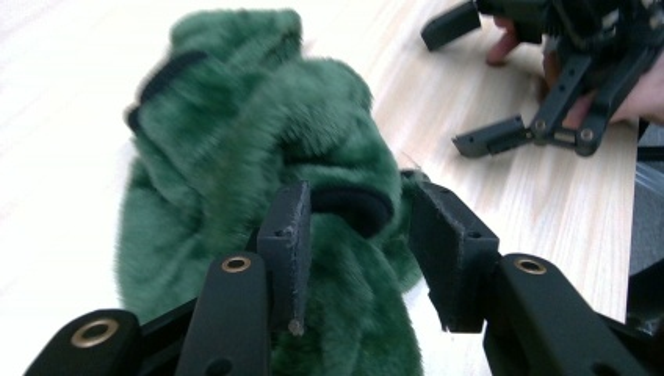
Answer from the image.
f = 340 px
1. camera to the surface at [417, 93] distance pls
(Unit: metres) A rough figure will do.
0.24 metres
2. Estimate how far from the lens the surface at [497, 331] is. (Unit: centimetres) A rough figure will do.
7 centimetres
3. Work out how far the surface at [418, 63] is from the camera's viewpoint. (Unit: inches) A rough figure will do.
10 inches
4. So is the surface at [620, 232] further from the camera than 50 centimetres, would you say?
no
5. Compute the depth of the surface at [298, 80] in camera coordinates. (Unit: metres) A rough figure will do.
0.14 metres
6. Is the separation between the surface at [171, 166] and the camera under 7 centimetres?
no
